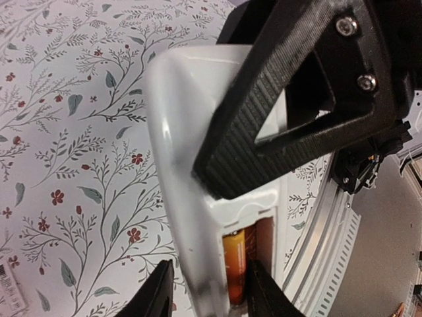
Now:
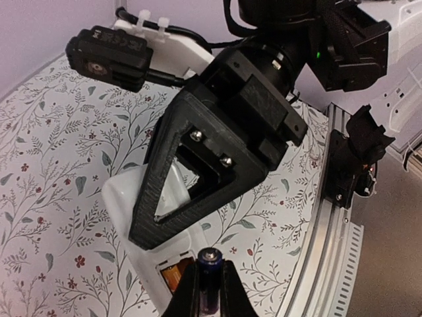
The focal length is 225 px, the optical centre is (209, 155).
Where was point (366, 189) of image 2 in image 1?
[367, 181]
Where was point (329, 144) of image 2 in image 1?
hidden
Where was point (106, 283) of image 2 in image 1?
[86, 229]
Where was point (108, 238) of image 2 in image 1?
[97, 173]
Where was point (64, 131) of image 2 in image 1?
[66, 43]
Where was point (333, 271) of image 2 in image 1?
[330, 254]
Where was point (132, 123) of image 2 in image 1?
[147, 48]
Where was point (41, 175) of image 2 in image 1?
[29, 87]
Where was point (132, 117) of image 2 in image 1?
[148, 43]
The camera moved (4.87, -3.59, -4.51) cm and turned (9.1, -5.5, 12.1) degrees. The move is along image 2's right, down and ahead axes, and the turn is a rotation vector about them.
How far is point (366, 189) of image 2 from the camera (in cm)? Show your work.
Match in image 1: (367, 181)
Lens distortion: too large to triangulate
Estimated depth ≈ 41.0 cm
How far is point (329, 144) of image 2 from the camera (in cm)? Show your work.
Match in image 1: hidden, so can't triangulate
Estimated depth ≈ 46.4 cm
